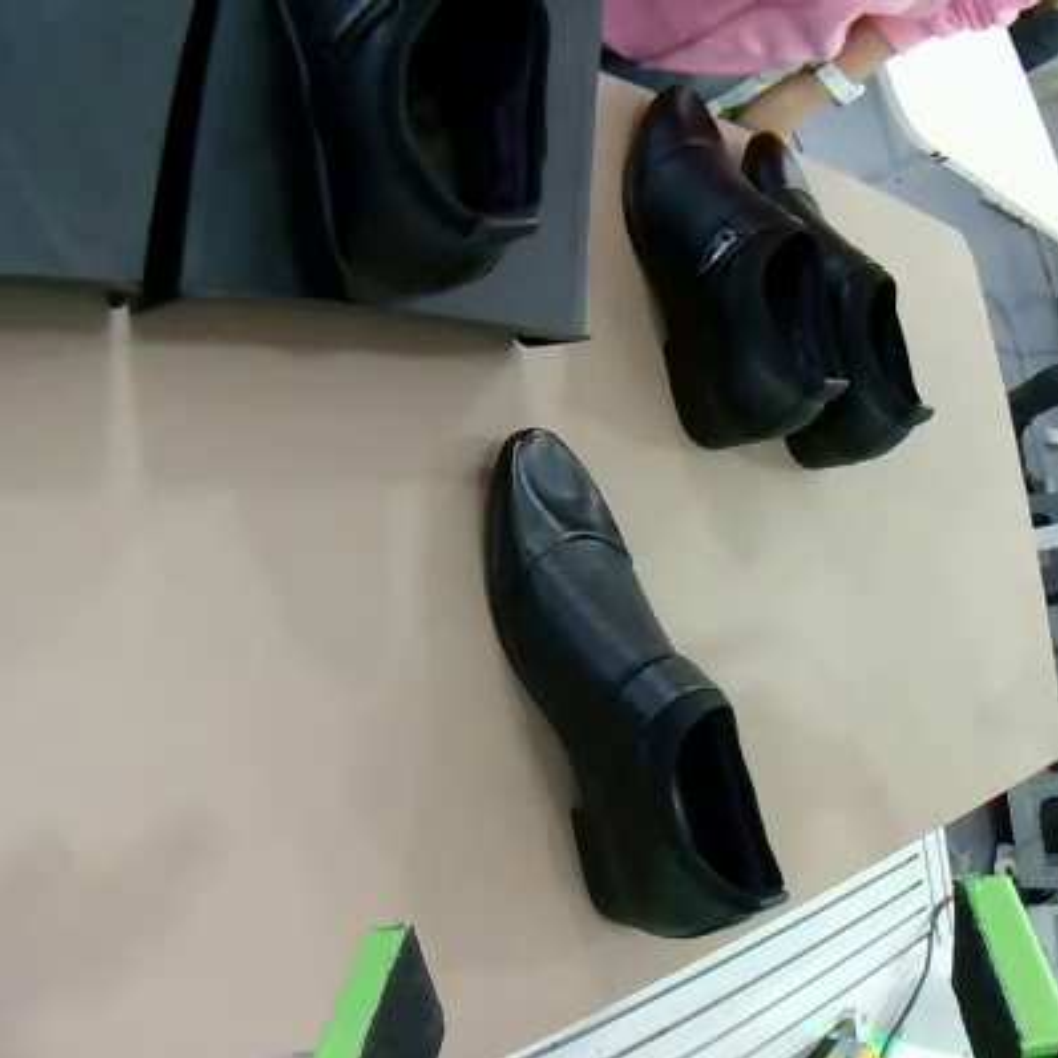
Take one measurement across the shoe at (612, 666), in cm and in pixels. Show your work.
Real size ≈ 26.8 cm
Edges: (529, 433), (707, 931)
Apparent size = √((707 - 529)² + (931 - 433)²) = 529 px
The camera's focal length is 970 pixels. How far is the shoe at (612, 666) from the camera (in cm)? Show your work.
Depth = focal length × real size / apparent size = 970 × 26.8 / 529 = 49.1 cm
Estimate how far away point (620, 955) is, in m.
0.524
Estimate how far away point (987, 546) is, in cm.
91.5
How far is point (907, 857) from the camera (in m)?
1.002
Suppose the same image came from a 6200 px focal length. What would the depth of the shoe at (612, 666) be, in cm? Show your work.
Depth = focal length × real size / apparent size = 6200 × 26.8 / 529 = 314.1 cm
